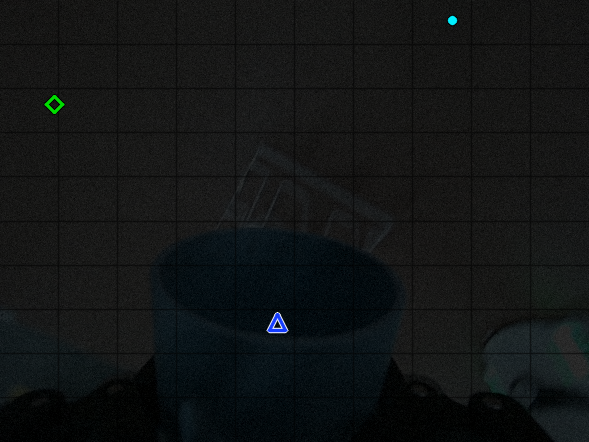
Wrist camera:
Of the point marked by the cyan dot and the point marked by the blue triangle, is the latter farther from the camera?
no
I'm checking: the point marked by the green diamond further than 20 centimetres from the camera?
yes
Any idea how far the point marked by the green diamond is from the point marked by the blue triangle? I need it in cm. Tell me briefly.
52.0 centimetres or so.
